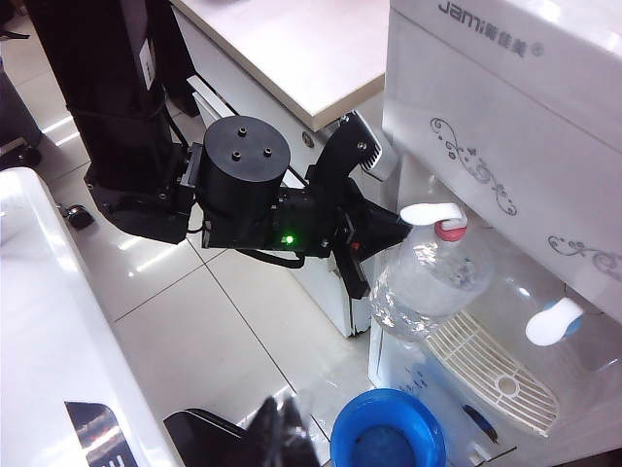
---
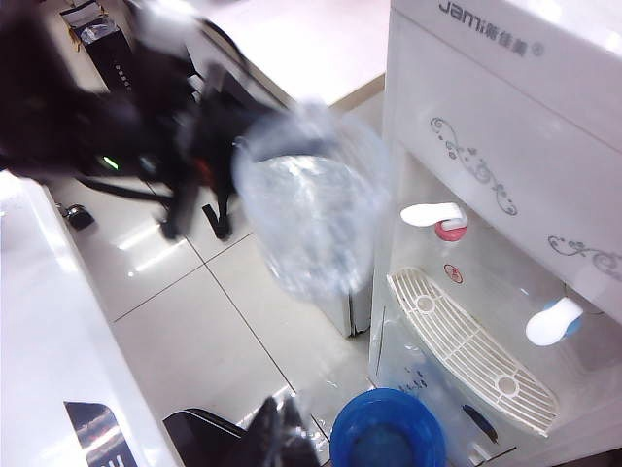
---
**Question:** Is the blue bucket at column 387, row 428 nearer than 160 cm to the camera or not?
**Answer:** yep

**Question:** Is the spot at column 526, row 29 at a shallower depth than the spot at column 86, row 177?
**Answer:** yep

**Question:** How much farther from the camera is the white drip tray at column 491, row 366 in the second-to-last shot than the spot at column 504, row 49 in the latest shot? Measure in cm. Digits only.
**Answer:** 25.0

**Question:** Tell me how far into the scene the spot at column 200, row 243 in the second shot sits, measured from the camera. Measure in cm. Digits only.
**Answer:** 135.4

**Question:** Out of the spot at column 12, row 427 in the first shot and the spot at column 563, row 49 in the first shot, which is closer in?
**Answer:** spot at column 563, row 49 in the first shot

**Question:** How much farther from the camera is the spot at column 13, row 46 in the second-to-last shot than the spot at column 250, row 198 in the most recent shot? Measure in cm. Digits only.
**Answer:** 187.6

